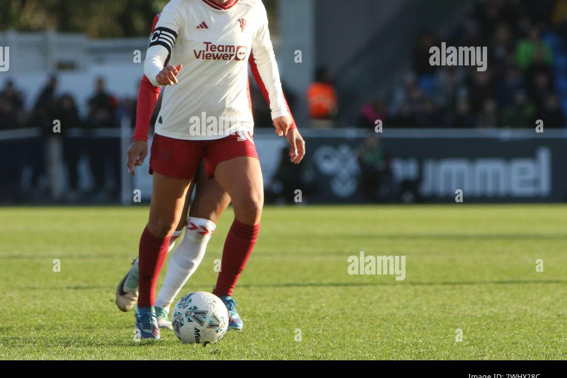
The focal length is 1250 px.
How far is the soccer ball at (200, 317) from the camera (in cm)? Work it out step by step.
Edge pixels: (171, 317), (228, 317)
Real size ≈ 30.2 cm
Size in pixels = 228 - 171 = 57 px
Distance = focal length · real size / size in pixels = 1250 · 30.2 / 57 = 662.3 cm
